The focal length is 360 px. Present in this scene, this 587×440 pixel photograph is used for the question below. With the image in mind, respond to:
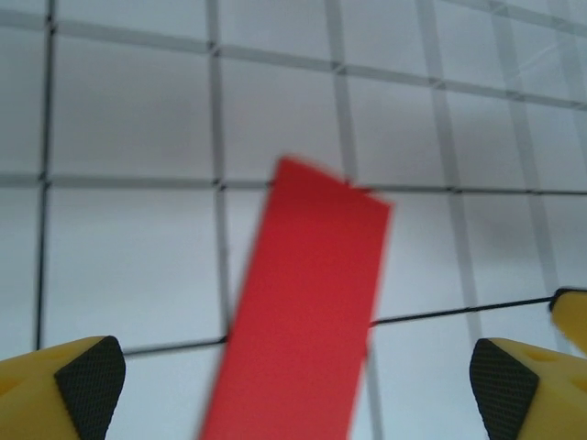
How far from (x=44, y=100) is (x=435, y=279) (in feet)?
0.970

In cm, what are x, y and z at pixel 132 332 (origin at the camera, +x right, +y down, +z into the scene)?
(-9.2, 6.3, 20.7)

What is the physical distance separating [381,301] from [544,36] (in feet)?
1.191

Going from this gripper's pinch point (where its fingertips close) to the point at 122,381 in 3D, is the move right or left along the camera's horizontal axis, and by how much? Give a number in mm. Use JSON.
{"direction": "left", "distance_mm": 46}

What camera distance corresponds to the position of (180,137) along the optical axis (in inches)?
9.34

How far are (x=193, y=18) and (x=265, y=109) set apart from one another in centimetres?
8.1

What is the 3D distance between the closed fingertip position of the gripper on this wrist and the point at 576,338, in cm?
12.2

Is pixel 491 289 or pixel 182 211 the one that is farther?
pixel 491 289

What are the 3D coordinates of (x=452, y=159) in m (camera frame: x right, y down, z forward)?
(0.141, -0.055, 0.316)

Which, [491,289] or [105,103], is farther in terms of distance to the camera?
[491,289]

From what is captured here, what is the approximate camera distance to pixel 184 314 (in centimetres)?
21.9

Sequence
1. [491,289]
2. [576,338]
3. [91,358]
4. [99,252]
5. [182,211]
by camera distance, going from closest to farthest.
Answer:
[91,358], [576,338], [99,252], [182,211], [491,289]

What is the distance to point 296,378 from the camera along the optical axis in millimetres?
235

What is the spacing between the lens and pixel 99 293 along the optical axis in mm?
205

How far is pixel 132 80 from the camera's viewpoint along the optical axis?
233 mm

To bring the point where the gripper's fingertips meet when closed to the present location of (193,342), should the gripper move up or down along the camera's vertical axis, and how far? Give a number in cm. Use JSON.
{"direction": "down", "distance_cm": 3.8}

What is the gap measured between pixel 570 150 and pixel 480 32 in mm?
156

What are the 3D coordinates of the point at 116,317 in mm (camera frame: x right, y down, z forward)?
(-100, 55, 206)

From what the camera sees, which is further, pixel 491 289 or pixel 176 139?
pixel 491 289

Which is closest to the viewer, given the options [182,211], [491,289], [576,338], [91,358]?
[91,358]

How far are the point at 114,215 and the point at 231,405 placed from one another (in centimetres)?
13.4

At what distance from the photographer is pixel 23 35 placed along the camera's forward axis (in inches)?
8.50

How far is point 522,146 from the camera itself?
352 mm

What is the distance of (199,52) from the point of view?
0.253m

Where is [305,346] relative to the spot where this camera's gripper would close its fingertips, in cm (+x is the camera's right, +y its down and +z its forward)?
(0.8, 4.9, 14.7)

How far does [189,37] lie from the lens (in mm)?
252

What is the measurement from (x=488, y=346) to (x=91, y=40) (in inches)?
10.57
